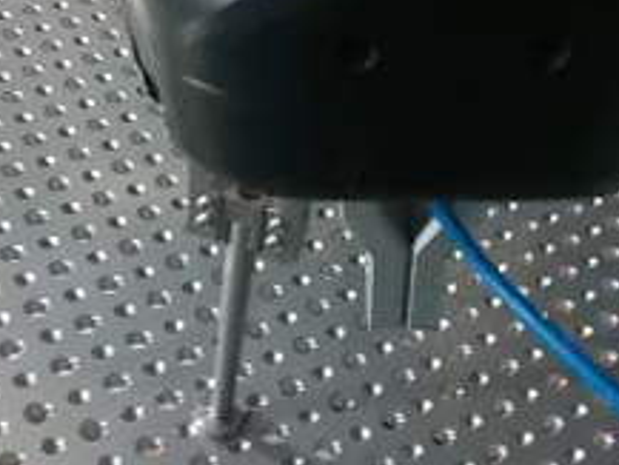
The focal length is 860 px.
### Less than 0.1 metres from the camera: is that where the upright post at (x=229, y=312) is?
No.

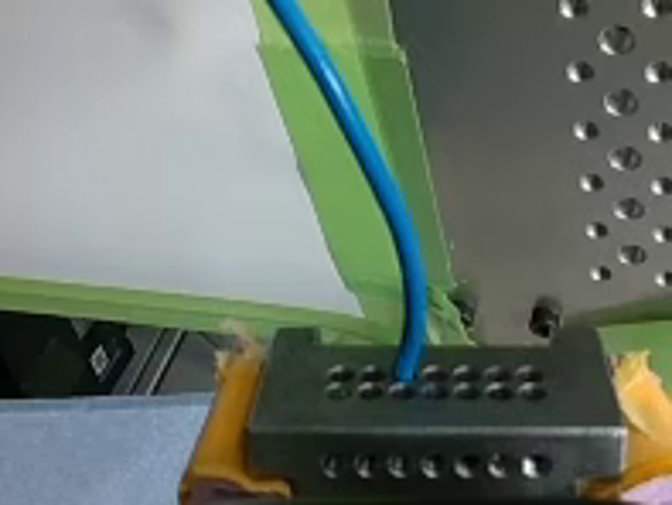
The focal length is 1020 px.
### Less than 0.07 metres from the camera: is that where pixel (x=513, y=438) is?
No.

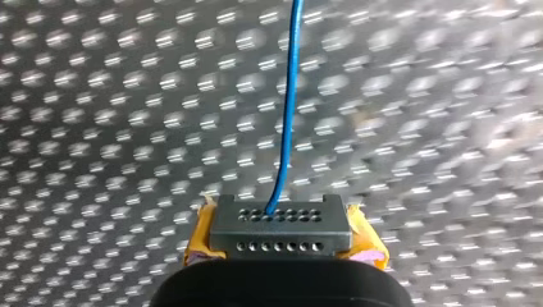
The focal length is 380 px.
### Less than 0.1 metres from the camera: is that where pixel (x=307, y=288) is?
Yes.

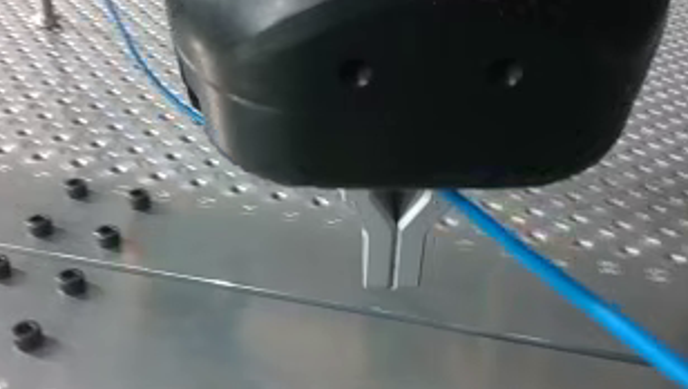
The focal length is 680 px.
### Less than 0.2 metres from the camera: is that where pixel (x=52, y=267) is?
No.

